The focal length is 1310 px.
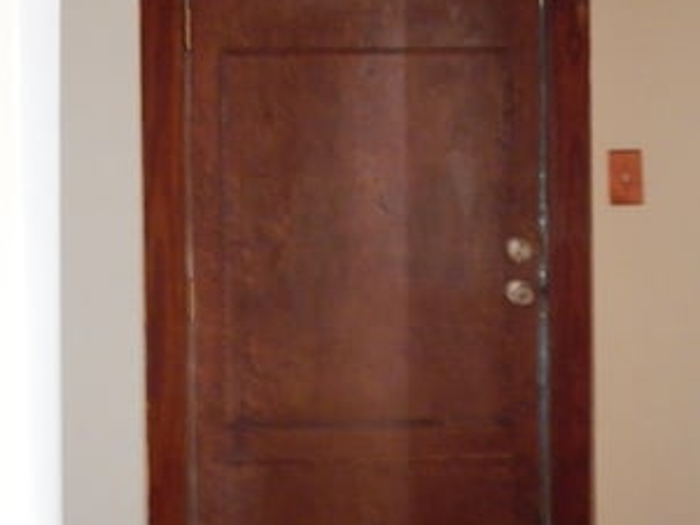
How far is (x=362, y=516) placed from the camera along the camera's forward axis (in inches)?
125

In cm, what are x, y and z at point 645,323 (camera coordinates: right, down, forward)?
(71, 14, 314)

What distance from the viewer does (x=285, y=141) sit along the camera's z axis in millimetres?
3083

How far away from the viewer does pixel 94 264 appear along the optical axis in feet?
10.2

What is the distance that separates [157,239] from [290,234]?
311mm

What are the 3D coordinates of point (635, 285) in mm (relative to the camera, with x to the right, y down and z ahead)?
(682, 55, 3132)

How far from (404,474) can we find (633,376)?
1.95ft

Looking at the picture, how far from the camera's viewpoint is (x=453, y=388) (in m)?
3.15

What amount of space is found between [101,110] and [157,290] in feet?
1.45

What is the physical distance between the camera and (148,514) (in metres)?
3.15

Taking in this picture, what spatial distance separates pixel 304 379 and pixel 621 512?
822mm

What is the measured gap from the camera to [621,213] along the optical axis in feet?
10.2

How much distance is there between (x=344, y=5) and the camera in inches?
120

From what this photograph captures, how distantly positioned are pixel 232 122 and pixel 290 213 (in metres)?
0.25

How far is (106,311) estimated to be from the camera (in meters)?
3.11

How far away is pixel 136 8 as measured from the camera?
120 inches

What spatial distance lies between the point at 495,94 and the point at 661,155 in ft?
1.39

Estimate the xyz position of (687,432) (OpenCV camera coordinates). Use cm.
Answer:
(81, 41, 317)
